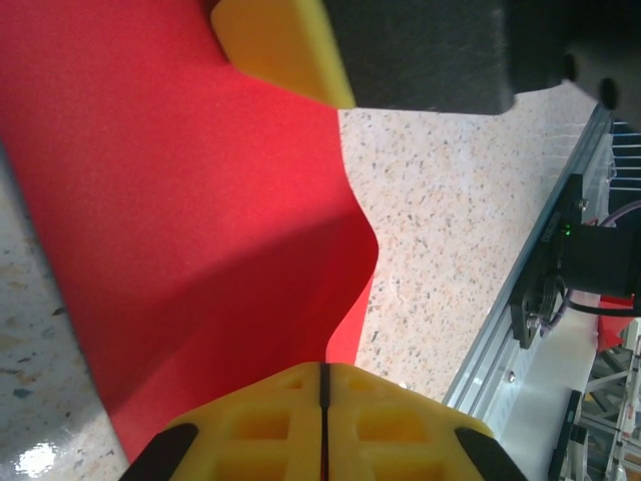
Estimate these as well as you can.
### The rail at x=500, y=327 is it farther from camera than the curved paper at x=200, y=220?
Yes.

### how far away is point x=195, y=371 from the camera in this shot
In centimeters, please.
10.8cm.

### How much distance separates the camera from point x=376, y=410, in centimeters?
6.9cm.

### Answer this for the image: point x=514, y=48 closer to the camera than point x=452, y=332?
Yes.

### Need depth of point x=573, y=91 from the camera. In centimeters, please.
37.7cm.

